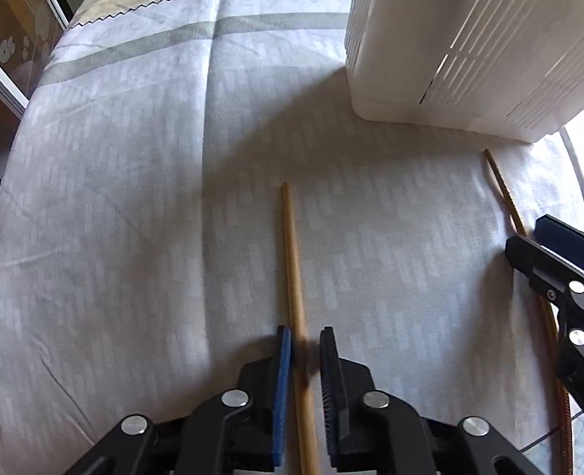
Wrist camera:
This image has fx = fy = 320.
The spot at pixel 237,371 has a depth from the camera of 4.9 in.
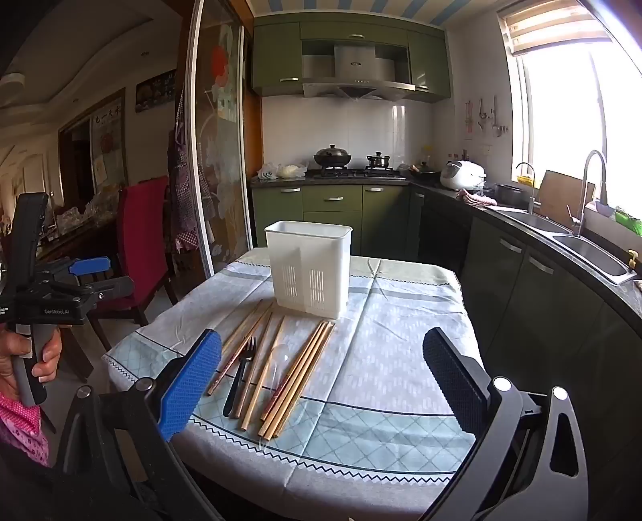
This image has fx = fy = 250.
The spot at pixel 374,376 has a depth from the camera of 12.8 in.
